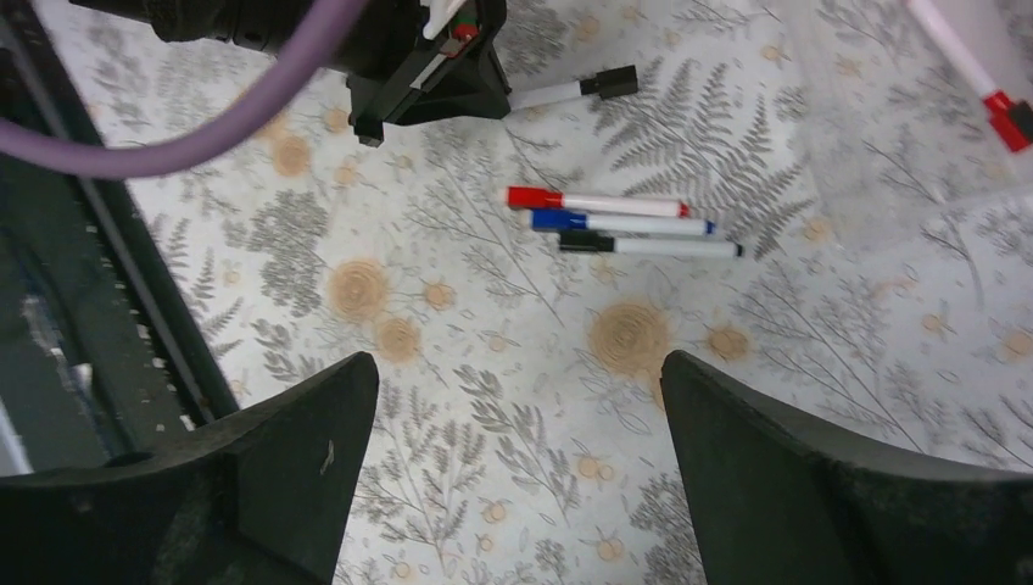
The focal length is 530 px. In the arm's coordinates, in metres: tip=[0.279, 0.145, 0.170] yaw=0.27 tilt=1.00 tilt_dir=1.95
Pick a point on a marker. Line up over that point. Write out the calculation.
Marker: pixel (586, 243)
Spot straight below the gripper: (570, 362)
Gap right in the picture ≈ 0.012 m
Gap up in the picture ≈ 0.068 m
Picture right, in the arm's axes = (cos(yaw), sin(yaw)) = (cos(0.27), sin(0.27)) = (0.964, 0.267)
Picture up, in the arm's axes = (-sin(yaw), cos(yaw)) = (-0.267, 0.964)
Move = gap right × picture right + gap up × picture up = 0.012 × (0.964, 0.267) + 0.068 × (-0.267, 0.964) = (-0.007, 0.069) m
Target = tip + move = (0.279, 0.145) + (-0.007, 0.069) = (0.272, 0.214) m
Distance to move = √((-0.007)² + 0.069²) = 0.069 m
Lined up to begin with (within 0.02 m)? 0.069 ≥ 0.02, so no
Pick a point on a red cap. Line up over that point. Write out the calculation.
Red cap: pixel (532, 198)
Spot straight below the gripper: (570, 362)
Gap right in the picture ≈ -0.019 m
Gap up in the picture ≈ 0.097 m
Picture right, in the arm's axes = (cos(yaw), sin(yaw)) = (cos(0.27), sin(0.27)) = (0.964, 0.267)
Picture up, in the arm's axes = (-sin(yaw), cos(yaw)) = (-0.267, 0.964)
Move = gap right × picture right + gap up × picture up = -0.019 × (0.964, 0.267) + 0.097 × (-0.267, 0.964) = (-0.044, 0.088) m
Target = tip + move = (0.279, 0.145) + (-0.044, 0.088) = (0.235, 0.233) m
Distance to move = √((-0.044)² + 0.088²) = 0.098 m
Lined up to begin with (within 0.02 m)? 0.098 ≥ 0.02, so no
